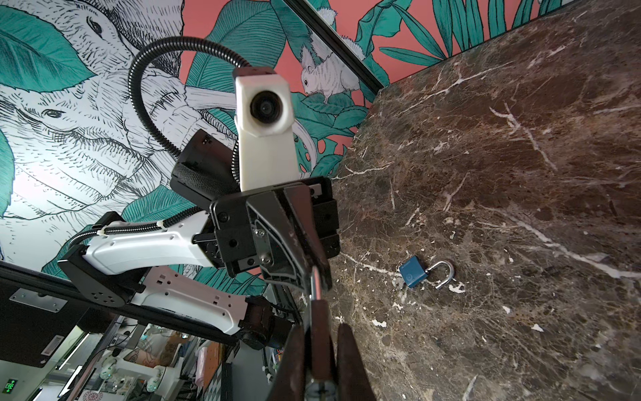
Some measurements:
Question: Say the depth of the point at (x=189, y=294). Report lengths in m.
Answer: 0.418 m

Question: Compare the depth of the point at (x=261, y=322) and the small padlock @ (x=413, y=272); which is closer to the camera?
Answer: the small padlock @ (x=413, y=272)

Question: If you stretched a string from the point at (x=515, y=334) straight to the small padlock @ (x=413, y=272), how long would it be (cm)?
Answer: 13.4 cm

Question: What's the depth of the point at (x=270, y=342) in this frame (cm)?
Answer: 49.8 cm

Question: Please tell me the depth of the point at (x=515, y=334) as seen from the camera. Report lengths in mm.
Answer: 235 mm

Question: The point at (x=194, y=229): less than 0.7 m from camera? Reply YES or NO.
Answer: YES

